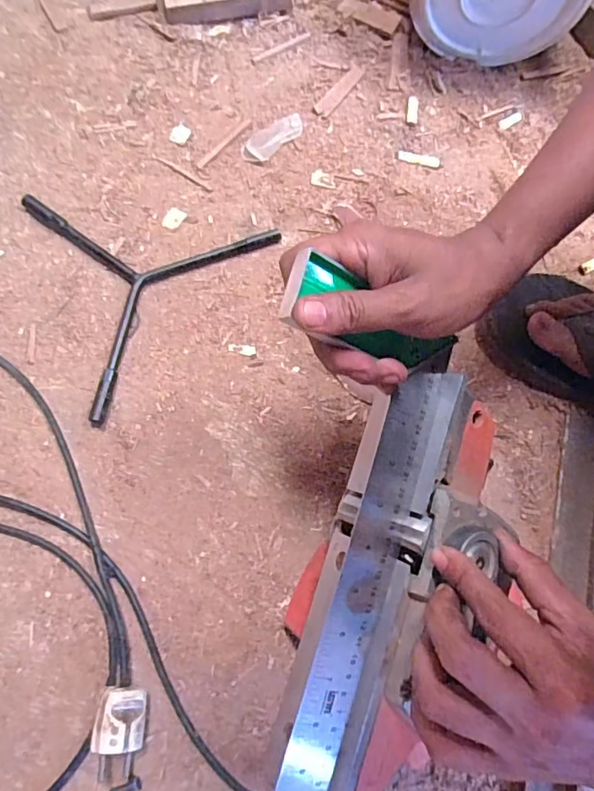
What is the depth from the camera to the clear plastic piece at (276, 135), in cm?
55.9
